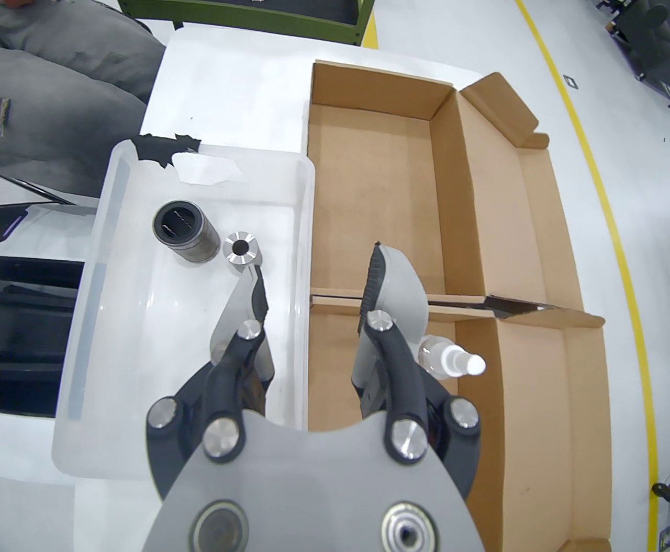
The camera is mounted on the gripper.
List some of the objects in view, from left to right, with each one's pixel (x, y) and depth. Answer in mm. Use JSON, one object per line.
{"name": "clear plastic bin", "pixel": [145, 317], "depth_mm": 290}
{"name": "silver metal cylinder", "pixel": [182, 227], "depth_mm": 292}
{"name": "silver metal cylinder", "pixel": [241, 249], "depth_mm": 283}
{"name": "green metal cart", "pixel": [345, 21], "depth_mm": 696}
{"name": "open cardboard box", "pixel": [462, 183], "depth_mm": 331}

